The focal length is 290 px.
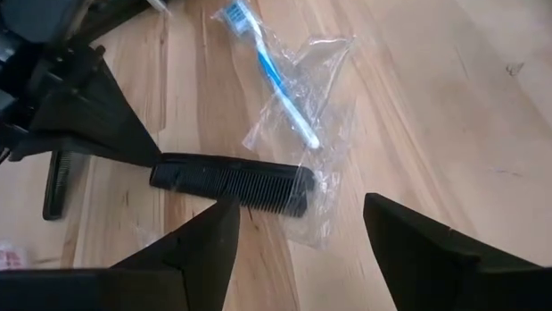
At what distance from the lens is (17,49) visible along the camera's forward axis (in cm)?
14.6

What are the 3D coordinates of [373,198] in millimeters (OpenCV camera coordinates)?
(34, 15, 99)

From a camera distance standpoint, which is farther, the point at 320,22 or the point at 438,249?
the point at 320,22

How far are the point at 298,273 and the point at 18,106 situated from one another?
0.18 metres

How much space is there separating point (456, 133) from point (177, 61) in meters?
0.23

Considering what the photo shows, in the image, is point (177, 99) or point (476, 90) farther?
point (177, 99)

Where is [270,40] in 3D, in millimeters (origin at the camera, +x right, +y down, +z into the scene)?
(-4, -90, 225)

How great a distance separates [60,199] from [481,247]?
30.2 centimetres

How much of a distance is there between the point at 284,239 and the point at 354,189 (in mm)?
47

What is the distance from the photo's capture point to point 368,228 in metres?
0.10

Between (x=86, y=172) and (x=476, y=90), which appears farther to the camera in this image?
(x=86, y=172)

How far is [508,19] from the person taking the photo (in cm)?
15.3

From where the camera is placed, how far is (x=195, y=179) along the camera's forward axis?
0.20m

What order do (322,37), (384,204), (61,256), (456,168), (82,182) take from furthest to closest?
(82,182), (61,256), (322,37), (456,168), (384,204)

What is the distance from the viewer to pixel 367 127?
0.16 metres

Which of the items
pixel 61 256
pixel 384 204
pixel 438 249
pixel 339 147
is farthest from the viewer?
pixel 61 256

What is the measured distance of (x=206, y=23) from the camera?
0.888 ft

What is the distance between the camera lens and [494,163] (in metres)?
0.13

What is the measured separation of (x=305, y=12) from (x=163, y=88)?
0.457 ft

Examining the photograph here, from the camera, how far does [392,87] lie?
0.17 metres

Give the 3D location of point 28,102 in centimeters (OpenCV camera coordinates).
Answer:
(-13.6, -2.9, 15.8)

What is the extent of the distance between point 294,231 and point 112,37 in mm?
329

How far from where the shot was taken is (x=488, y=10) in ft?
0.53
